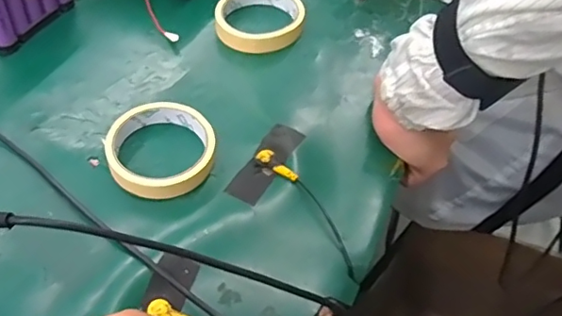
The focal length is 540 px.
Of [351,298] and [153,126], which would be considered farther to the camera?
[153,126]

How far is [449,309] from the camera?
115.3 cm

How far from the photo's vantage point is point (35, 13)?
0.533 metres

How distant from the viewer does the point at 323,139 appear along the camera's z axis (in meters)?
0.470

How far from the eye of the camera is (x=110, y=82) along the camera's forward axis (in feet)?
1.638

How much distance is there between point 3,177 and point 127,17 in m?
0.233

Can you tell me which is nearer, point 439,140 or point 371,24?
point 439,140

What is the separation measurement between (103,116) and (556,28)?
0.343 metres

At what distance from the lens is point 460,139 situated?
76.7 centimetres

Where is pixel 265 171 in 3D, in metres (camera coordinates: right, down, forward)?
(-0.014, 0.011, 0.445)

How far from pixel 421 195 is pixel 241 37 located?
0.420 meters

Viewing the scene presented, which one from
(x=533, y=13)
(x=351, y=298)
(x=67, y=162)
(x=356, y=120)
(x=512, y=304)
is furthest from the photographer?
(x=512, y=304)

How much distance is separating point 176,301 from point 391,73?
24.2 cm

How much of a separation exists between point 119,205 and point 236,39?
21.7cm

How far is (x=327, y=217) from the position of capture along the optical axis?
0.417 meters

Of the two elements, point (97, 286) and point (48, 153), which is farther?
point (48, 153)

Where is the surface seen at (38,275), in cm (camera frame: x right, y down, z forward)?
(-18.1, 8.8, 37.4)

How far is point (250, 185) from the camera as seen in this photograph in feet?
1.427

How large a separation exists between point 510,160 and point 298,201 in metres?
0.446

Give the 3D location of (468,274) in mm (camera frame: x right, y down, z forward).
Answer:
(349, 223, 1088)

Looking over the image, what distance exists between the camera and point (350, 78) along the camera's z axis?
52.8cm

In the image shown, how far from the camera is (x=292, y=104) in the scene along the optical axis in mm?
499

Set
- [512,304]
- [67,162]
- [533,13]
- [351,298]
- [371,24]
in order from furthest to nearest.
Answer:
1. [512,304]
2. [371,24]
3. [67,162]
4. [351,298]
5. [533,13]
